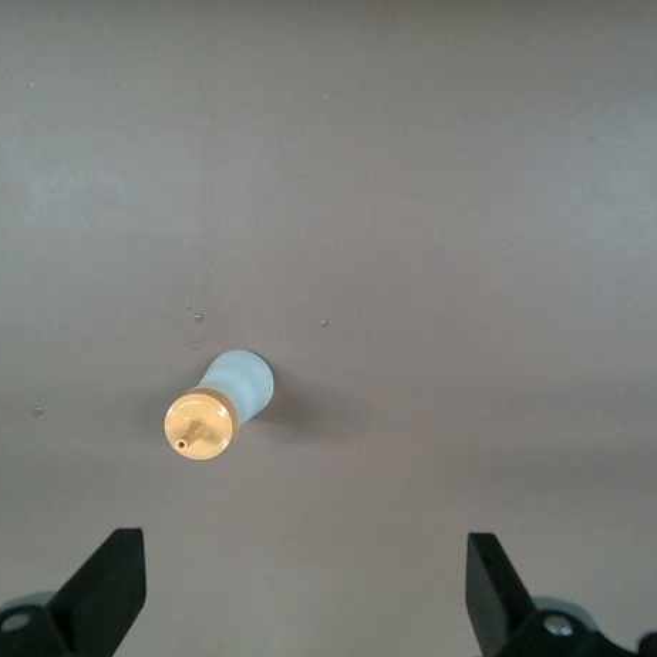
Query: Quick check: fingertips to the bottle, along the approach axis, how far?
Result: 301 mm
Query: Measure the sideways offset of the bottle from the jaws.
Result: 81 mm left
